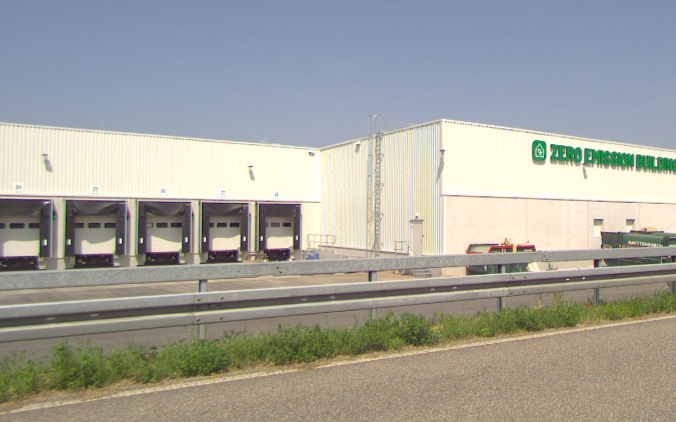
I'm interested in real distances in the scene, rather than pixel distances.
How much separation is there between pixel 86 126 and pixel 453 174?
2345 cm

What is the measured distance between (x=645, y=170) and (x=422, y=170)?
1998 centimetres

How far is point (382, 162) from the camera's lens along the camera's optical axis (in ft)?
117

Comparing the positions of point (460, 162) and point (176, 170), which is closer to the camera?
point (460, 162)

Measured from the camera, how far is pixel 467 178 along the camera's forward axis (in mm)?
31171

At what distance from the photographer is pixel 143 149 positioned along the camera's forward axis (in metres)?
38.8

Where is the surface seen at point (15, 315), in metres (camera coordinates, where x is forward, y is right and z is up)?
(18.36, -9.68, -3.04)

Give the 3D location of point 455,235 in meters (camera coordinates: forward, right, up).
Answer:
(30.62, 6.62, -1.37)

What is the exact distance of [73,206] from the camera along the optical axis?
36338 millimetres

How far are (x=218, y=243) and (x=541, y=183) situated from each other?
908 inches

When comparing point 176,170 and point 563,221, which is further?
point 176,170

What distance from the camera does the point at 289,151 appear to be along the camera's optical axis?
4358 centimetres

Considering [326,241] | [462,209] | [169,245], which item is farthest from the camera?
[326,241]

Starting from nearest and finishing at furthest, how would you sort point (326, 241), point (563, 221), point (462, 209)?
point (462, 209) → point (563, 221) → point (326, 241)

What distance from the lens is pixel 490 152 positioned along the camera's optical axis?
31975mm

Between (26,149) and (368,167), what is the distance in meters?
20.7

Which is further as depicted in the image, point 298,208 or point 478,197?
point 298,208

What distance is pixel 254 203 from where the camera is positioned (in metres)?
41.4

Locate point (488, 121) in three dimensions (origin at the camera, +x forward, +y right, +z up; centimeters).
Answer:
(3189, 893, 513)

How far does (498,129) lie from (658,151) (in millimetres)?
16928

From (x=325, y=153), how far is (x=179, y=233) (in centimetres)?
1190

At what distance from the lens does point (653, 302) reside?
304 inches

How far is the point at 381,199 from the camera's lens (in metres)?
35.9
